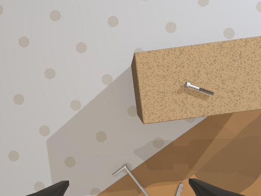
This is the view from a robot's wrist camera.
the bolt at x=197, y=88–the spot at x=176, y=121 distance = 9.5 cm
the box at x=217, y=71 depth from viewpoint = 17.9 cm
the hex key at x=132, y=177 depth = 25.5 cm
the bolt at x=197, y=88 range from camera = 17.4 cm
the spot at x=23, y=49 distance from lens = 25.0 cm
